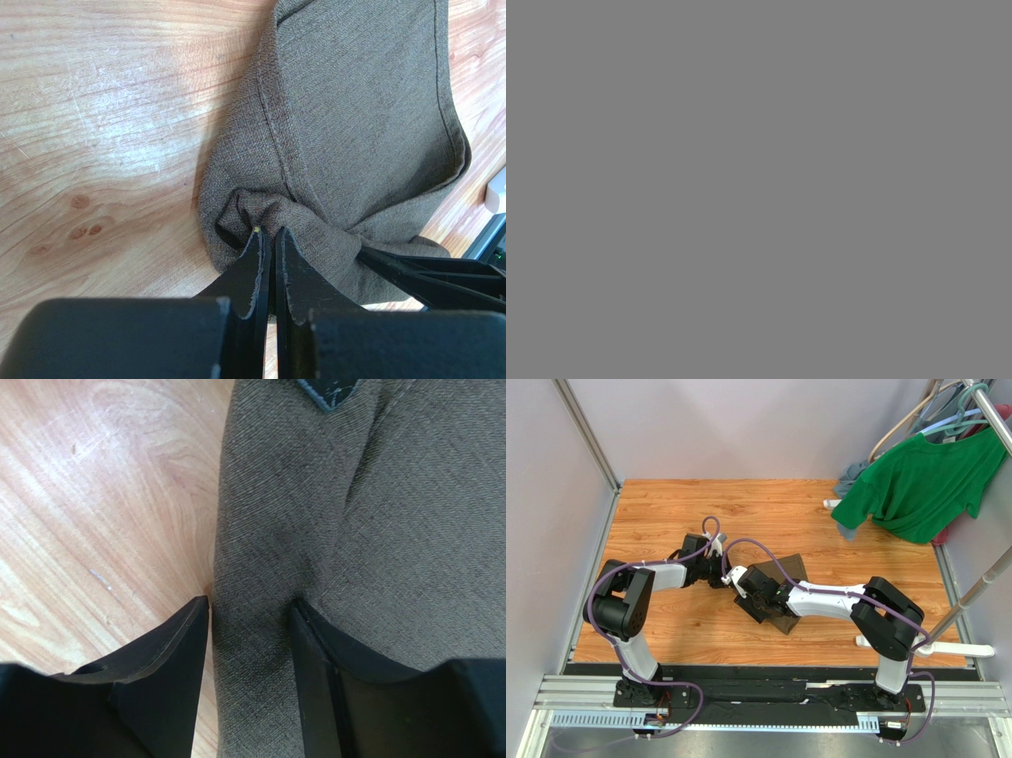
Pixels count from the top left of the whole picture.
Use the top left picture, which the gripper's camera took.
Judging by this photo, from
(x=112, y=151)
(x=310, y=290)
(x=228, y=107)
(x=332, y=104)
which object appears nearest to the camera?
(x=310, y=290)

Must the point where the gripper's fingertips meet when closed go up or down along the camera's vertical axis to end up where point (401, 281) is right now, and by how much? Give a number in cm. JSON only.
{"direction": "down", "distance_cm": 3.1}

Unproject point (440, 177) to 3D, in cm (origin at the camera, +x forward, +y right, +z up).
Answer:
(26.9, 15.3, 1.0)

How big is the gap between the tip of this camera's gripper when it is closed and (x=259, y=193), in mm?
22

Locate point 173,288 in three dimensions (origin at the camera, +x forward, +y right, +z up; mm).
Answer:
(146, -33, -42)

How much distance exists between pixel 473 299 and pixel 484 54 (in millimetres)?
246

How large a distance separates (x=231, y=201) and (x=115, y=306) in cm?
11.8

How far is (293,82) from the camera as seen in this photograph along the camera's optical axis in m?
0.162

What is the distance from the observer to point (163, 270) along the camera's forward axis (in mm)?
141

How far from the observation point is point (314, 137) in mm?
179

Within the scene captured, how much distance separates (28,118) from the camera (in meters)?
0.099

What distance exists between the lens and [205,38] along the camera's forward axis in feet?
0.413

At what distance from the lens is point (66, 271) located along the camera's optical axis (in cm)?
11.7

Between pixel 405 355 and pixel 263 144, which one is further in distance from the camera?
pixel 263 144

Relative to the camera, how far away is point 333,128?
18.7 centimetres

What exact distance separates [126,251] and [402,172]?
7.79 inches

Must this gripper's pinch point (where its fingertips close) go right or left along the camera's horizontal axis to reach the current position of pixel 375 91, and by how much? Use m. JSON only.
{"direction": "right", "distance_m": 0.064}

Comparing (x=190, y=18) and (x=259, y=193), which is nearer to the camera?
(x=190, y=18)

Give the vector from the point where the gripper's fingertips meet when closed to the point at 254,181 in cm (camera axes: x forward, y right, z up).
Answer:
(0.8, -0.9, 2.4)

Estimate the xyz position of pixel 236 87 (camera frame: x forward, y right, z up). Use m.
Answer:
(0.140, -0.006, 0.042)

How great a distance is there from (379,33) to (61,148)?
6.75 inches

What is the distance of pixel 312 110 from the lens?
174 mm

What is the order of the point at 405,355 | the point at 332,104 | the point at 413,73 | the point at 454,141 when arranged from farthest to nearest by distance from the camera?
the point at 454,141, the point at 413,73, the point at 332,104, the point at 405,355

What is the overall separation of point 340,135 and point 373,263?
0.080 m

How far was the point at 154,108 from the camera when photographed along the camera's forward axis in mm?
121

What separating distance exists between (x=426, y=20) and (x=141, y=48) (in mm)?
192

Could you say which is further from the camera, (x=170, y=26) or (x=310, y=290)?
(x=170, y=26)
